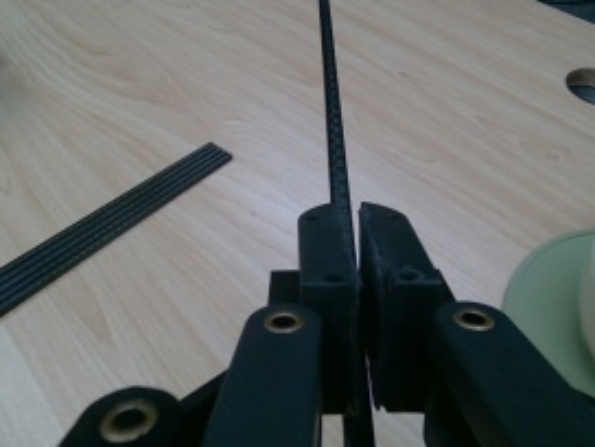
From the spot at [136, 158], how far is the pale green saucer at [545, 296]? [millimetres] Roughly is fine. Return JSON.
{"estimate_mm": 280}
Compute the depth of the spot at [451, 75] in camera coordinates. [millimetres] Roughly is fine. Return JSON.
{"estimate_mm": 388}
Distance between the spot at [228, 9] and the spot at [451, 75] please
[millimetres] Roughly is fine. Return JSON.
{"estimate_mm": 225}
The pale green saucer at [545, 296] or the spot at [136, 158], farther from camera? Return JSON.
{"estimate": "spot at [136, 158]"}
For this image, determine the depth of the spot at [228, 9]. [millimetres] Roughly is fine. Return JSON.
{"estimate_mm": 459}
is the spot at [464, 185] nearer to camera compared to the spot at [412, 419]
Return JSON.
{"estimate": false}
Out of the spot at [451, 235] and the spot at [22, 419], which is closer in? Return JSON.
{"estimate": "spot at [22, 419]"}
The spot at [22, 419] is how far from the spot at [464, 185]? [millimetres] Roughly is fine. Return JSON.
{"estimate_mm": 288}
